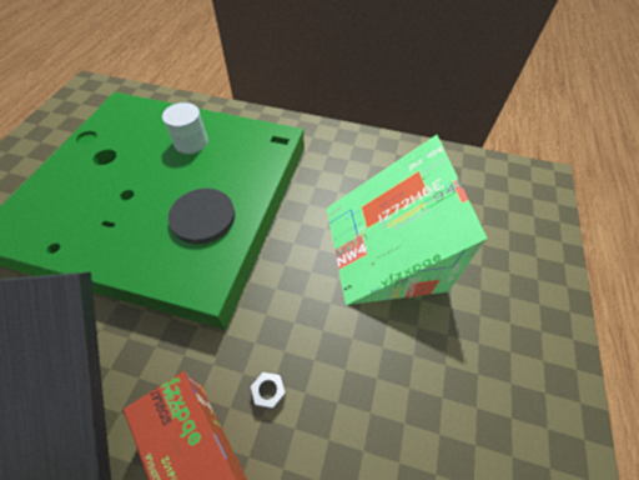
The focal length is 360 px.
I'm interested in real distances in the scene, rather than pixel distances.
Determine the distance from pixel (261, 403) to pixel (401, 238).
About 14.5 cm
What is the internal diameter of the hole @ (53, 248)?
About 1.0 cm
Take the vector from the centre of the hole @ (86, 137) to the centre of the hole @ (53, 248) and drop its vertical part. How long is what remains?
About 12.3 cm
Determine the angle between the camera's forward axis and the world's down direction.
About 34 deg
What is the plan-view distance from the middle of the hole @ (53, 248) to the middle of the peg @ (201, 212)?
About 10.9 cm
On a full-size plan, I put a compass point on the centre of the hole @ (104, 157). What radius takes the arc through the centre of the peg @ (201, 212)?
About 12.0 cm
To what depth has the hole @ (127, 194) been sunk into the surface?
About 0.8 cm
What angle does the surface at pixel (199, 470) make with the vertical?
About 90 deg
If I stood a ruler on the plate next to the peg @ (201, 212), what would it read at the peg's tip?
About 0.7 cm
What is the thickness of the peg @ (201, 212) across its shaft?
About 5.0 cm
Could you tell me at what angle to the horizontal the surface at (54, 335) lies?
About 36 deg
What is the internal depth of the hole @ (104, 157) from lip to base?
About 1.3 cm
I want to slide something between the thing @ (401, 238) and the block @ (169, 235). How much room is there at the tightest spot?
About 4.1 cm
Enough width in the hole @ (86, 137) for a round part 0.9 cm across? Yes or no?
Yes
